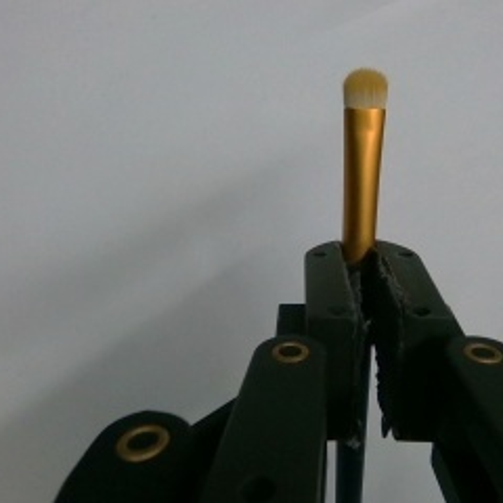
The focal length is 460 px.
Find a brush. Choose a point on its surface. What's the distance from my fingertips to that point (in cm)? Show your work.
Where the fingertips would meet: pixel (357, 281), depth ≈ 11.4 cm
Brush: pixel (365, 80), depth ≈ 9.0 cm
Forward = object depth − fingertip depth = 9.0 − 11.4 = -2.4 cm
Right of the fingertips ≈ 0.0 cm
Down from the fingertips ≈ -4.1 cm
Straight-line distance = √(forward² + right² + down²) = √((-2.4)² + 0.0² + (-4.1)²) = 4.8 cm
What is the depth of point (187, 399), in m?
0.160
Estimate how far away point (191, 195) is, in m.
0.195
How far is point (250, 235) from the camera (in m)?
0.193
